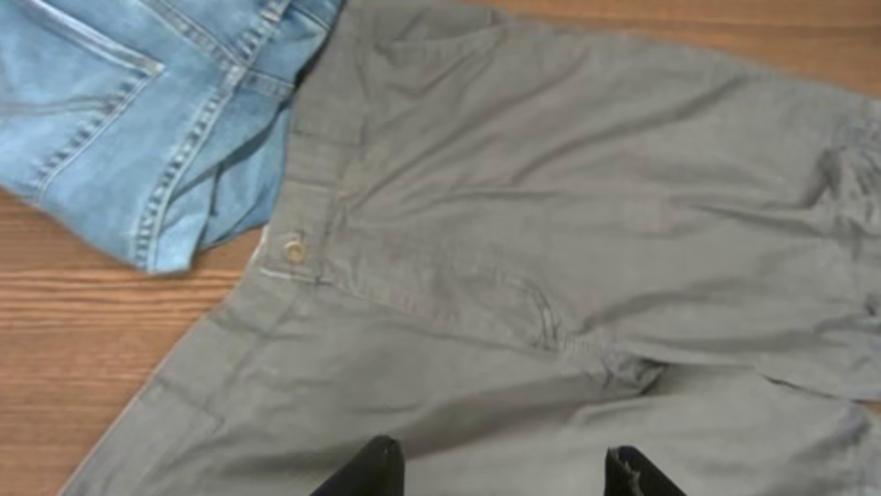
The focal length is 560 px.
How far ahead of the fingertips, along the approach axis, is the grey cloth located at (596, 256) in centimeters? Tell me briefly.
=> About 30.6 cm.
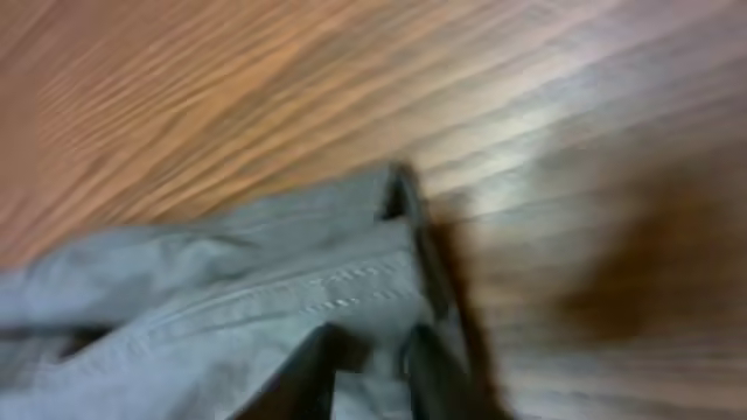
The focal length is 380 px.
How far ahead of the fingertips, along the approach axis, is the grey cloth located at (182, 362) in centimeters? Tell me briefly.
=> About 4.8 cm.
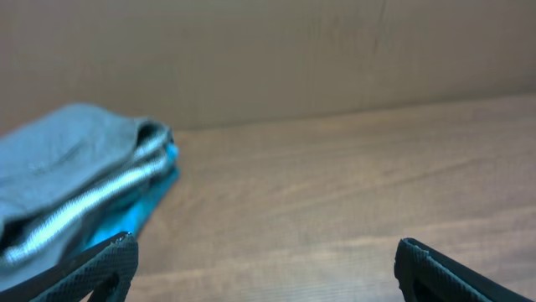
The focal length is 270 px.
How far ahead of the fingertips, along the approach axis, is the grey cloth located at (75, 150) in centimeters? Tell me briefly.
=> About 25.2 cm.
